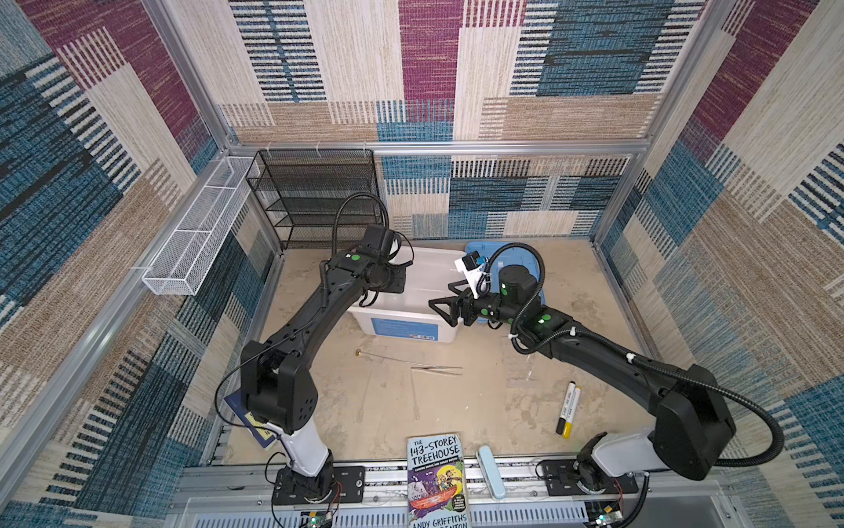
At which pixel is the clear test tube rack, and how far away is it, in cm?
(520, 374), 89.4 cm
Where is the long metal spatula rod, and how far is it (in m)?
(358, 352), 0.948 m
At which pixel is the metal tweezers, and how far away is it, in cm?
(430, 368), 91.9 cm
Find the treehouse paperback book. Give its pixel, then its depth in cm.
(437, 485), 71.8 cm
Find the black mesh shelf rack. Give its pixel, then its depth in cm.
(318, 199), 112.3 cm
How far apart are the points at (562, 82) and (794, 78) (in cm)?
43.1
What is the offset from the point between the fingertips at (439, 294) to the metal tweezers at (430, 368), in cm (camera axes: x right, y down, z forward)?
-1.8, 21.2, 14.6
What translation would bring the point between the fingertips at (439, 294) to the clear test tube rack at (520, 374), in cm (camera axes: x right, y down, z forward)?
22.3, 22.2, 12.1
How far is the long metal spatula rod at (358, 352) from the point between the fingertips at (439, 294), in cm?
33.3
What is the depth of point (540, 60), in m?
0.820
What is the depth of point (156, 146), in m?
0.714
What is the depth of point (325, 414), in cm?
84.2
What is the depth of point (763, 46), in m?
0.655
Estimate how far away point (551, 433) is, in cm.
81.5
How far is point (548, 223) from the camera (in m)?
1.242
